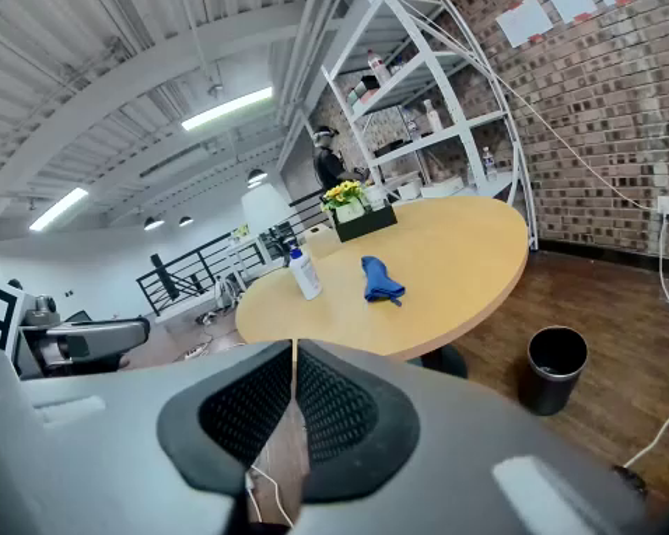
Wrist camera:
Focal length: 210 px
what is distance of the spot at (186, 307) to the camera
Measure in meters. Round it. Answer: 3.08
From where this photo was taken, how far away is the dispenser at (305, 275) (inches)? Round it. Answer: 21
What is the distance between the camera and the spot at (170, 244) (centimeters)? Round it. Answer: 389
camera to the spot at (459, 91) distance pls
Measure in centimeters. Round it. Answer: 112
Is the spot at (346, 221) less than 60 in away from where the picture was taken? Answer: Yes
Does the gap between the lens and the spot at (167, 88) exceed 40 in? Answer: Yes
